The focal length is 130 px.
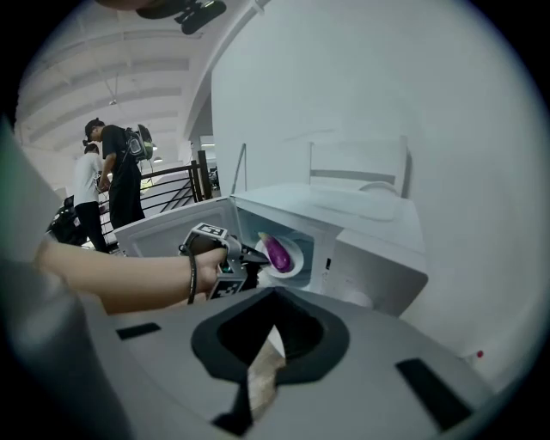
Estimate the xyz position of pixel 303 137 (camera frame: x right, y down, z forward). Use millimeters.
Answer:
(121, -358, 495)

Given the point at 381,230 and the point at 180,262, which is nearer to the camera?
the point at 381,230

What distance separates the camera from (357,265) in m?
0.11

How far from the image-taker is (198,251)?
0.22 meters

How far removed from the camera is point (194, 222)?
1.071ft

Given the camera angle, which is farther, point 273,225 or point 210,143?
point 210,143

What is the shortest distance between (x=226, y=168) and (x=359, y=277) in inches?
53.98

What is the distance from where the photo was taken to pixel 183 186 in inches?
89.65

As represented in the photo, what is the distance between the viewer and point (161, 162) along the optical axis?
13.428 feet

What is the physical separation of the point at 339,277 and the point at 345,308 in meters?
0.08

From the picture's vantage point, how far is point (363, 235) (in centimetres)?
12.6

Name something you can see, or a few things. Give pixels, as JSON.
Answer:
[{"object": "round white turntable plate", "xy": [296, 261]}]

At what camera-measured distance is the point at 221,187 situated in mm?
1482

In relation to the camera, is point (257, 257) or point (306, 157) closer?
point (257, 257)

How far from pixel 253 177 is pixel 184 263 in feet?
2.62

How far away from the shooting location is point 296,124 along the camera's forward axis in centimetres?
49.4

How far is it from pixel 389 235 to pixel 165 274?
0.956ft

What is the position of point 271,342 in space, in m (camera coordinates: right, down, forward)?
(-0.010, 0.267, 0.225)
